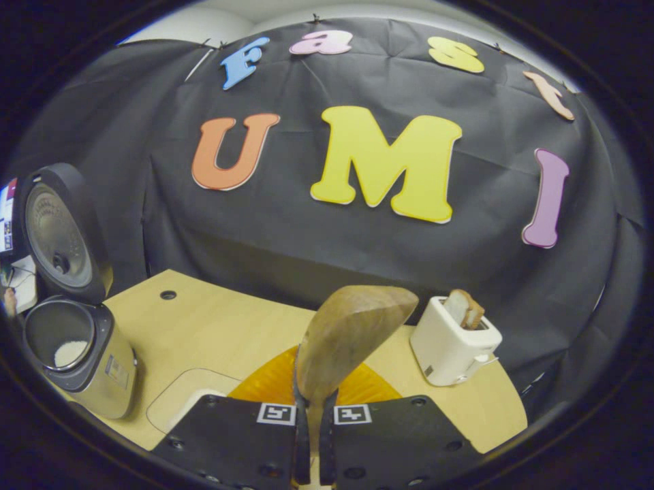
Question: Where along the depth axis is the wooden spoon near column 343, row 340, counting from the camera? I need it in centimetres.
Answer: 7 centimetres.

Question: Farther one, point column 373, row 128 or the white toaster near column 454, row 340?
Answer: Point column 373, row 128.

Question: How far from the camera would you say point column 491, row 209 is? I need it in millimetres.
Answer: 425 millimetres.

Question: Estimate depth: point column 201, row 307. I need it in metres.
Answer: 0.53 metres.

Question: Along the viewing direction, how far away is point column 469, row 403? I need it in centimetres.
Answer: 28 centimetres.

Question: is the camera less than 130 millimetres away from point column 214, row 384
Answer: No.

